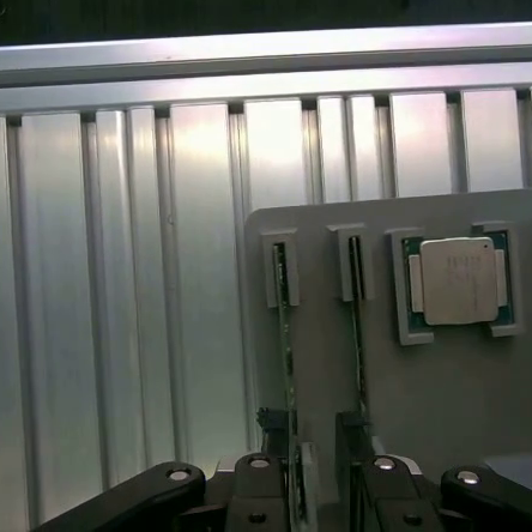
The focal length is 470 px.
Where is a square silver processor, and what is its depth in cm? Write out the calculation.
Location: (459, 271)
Edge pixels: (457, 238), (461, 323)
Apparent span = √((461 − 457)² + (323 − 238)²) = 85 px
Actual span ≈ 4.3 cm
Distance = focal length × actual span ÷ apparent span = 470 × 4.3 ÷ 85 = 23.8 cm
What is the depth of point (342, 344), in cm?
24.5
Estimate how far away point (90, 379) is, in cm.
24.9
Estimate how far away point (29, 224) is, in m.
0.250
